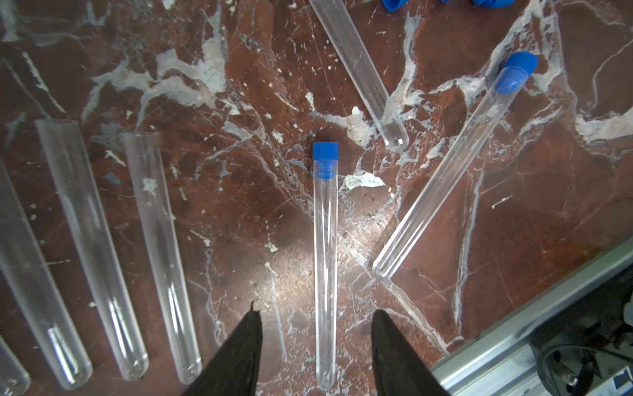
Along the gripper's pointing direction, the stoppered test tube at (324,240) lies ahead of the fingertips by 0.061 meters.
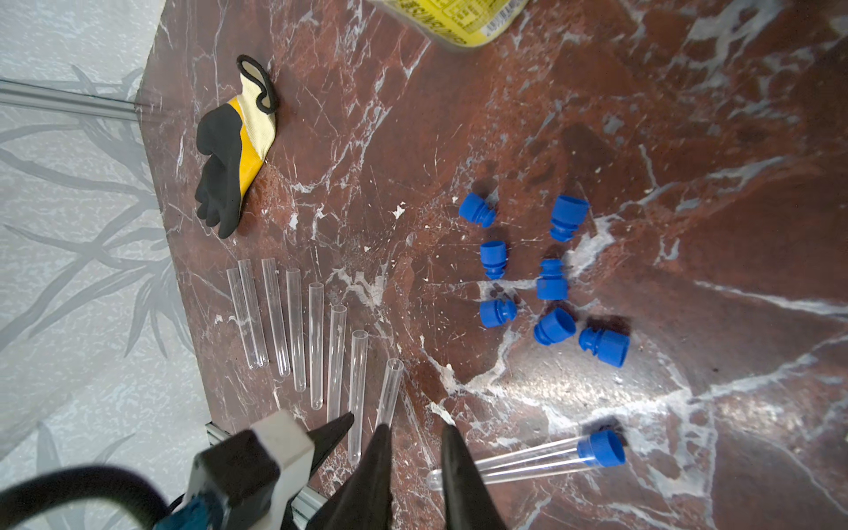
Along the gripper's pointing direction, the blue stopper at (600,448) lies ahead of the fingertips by 0.041 meters.
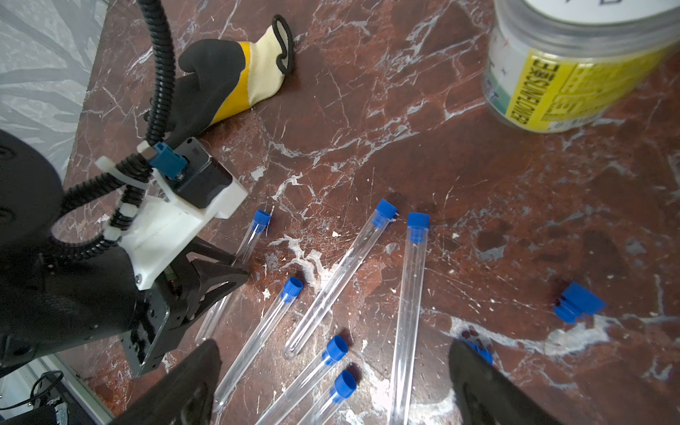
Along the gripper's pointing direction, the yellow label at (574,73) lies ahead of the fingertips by 0.067 meters.
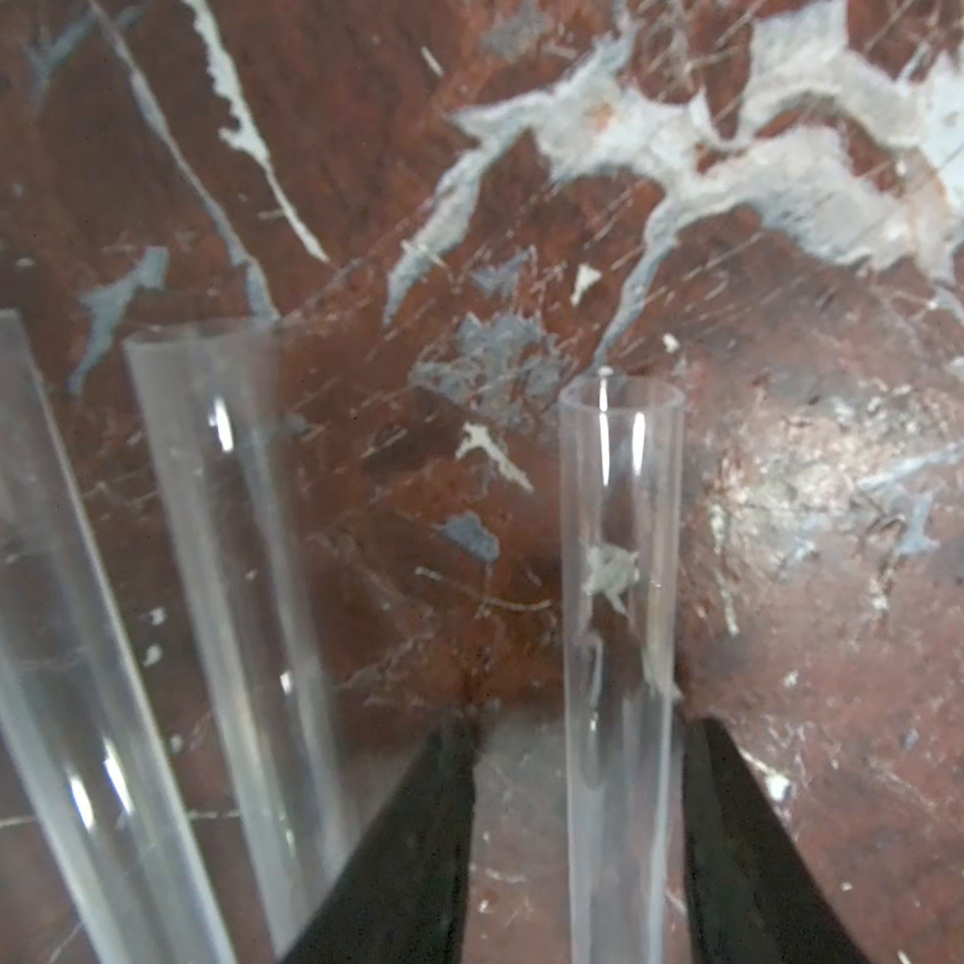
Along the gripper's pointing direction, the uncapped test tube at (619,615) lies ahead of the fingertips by 0.009 meters.
